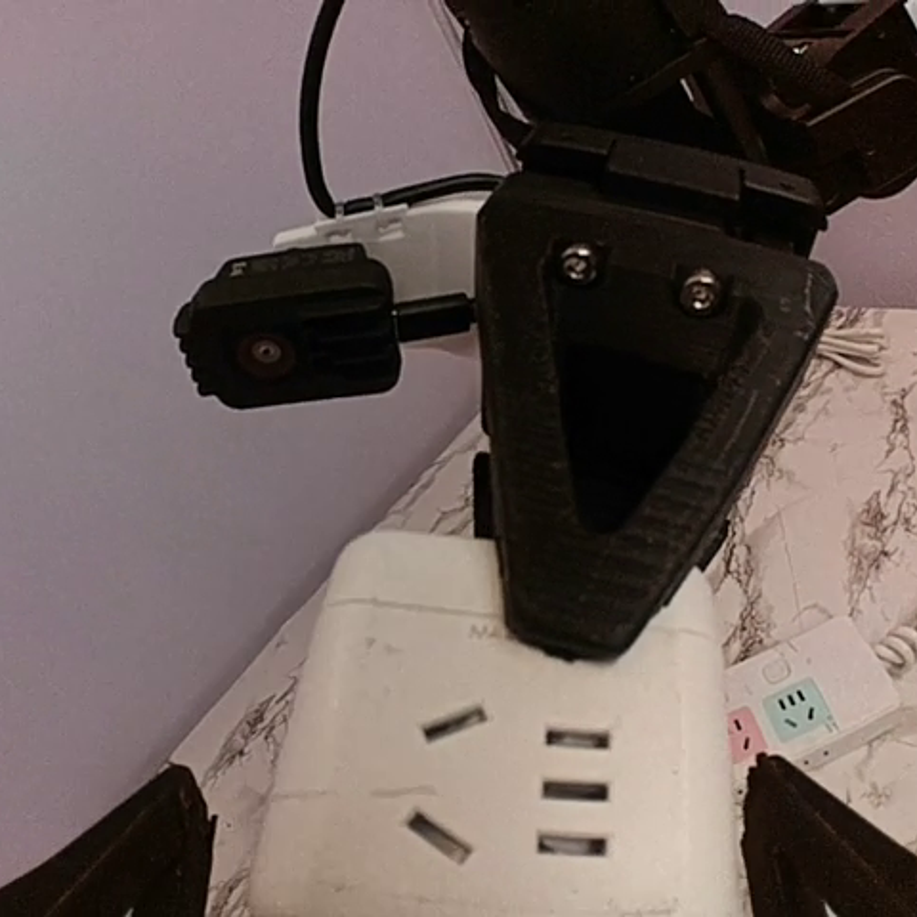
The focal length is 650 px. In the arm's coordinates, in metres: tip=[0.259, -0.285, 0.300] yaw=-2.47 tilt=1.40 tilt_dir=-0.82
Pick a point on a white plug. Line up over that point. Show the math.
White plug: at (467, 774)
Where the gripper would land: (474, 806)
Gap right in the image ≈ 0.012 m
Gap up in the image ≈ -0.009 m (measured parallel to the ground, though from here the point appears above the landing spot)
Image right, in the arm's axes = (cos(yaw), sin(yaw)) = (cos(-2.47), sin(-2.47)) = (-0.783, -0.622)
Image up, in the arm's axes = (-sin(yaw), cos(yaw)) = (0.622, -0.783)
Move = gap right * image right + gap up * image up = 0.012 * (-0.783, -0.622) + (-0.009) * (0.622, -0.783) = (-0.015, 0.000) m
Target = tip + move = (0.259, -0.285) + (-0.015, 0.000) = (0.244, -0.285) m
Length of the move = sqrt((-0.015)^2 + 0.000^2) = 0.015 m
Lined up already (within 0.02 m)? 0.015 < 0.02, so yes
